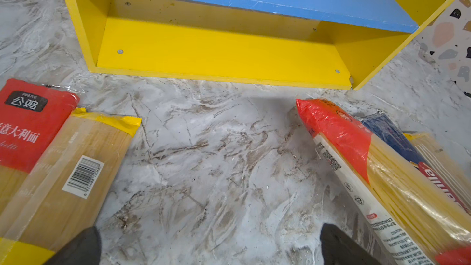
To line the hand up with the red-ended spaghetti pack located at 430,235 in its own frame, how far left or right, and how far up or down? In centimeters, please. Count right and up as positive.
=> [21.1, -10.1]
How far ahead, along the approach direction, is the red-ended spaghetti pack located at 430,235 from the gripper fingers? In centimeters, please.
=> 7.6
